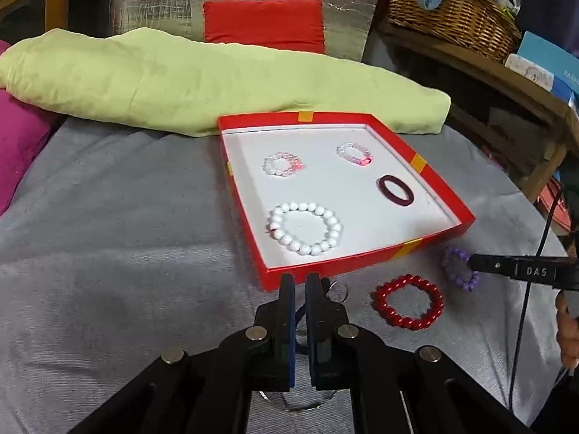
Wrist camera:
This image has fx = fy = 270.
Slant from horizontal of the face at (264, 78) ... 25°
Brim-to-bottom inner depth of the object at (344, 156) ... 0.02 m
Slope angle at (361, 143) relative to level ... 0°
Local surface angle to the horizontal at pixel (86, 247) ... 0°
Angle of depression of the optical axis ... 44°
